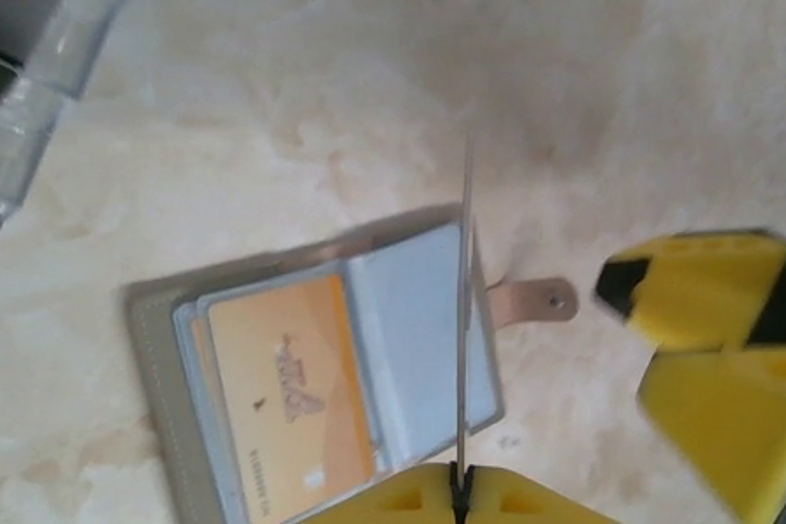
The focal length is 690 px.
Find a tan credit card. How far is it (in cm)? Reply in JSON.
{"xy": [285, 368], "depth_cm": 26.1}
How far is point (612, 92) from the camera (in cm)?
41.4
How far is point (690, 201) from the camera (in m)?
0.473
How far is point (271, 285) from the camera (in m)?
0.261
